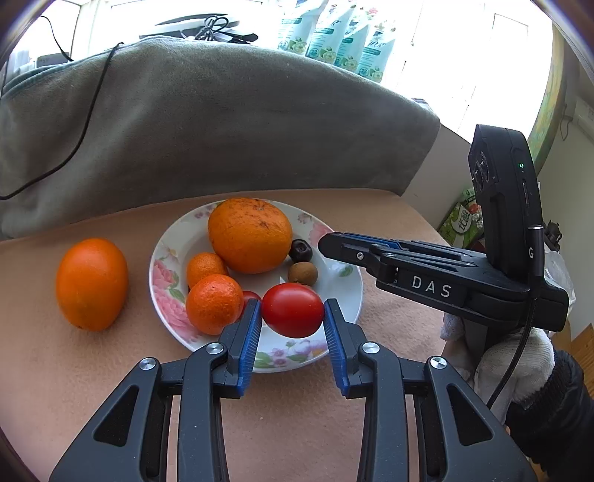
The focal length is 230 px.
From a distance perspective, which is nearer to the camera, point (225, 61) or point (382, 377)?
point (382, 377)

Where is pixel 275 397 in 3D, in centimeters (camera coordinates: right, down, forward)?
(-1.2, 10.7, 13.6)

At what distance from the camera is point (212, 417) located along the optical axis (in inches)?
1.88

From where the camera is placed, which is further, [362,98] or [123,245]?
[362,98]

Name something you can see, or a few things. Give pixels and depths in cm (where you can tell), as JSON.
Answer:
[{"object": "black cable", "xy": [86, 123]}, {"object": "floral plate", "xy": [345, 293], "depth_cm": 19.0}, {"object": "grey blanket-covered backrest", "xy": [222, 130], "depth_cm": 19.7}, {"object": "red tomato", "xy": [293, 310], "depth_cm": 10.8}, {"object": "brown fruit", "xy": [302, 273], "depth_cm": 19.5}, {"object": "dark fruit", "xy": [300, 250], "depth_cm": 21.1}]

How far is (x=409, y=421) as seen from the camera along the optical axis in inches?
5.04

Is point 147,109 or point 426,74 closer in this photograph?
point 147,109

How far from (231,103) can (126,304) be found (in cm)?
20.5

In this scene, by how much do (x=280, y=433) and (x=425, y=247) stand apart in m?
0.17

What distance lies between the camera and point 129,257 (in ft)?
0.59

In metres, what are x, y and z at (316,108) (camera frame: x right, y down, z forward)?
(0.028, -0.158, 0.225)

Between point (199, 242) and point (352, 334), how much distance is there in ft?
0.54

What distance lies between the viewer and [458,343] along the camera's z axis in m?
0.11

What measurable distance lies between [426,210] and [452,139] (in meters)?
0.22

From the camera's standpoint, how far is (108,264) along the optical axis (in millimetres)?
126

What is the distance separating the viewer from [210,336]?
0.457 feet

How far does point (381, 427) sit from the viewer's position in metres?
0.04

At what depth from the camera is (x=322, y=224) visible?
0.24 m
